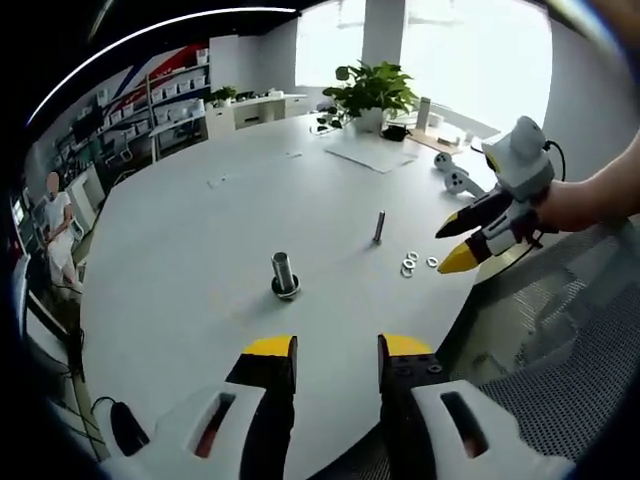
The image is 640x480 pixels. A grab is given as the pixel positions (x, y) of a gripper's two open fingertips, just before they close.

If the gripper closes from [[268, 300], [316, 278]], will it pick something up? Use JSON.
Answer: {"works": false, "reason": "misses"}

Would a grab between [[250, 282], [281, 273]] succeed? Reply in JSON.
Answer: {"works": false, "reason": "finger_hits_object"}

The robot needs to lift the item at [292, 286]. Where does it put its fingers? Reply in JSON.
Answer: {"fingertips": [[262, 277], [305, 273]]}

